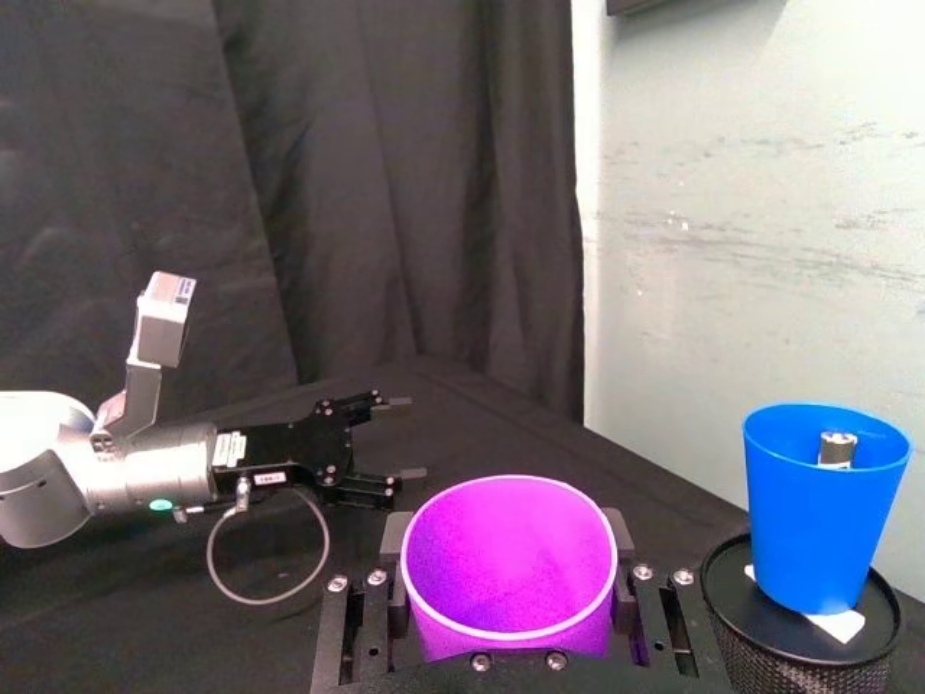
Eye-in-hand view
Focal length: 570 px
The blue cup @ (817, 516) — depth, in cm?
I'd say 23.3 centimeters.
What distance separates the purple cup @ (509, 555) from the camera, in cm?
That's 16.6 centimeters.
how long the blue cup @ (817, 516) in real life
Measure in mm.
About 96 millimeters.
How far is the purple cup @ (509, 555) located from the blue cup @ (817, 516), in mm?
Somewhere around 149 millimeters.
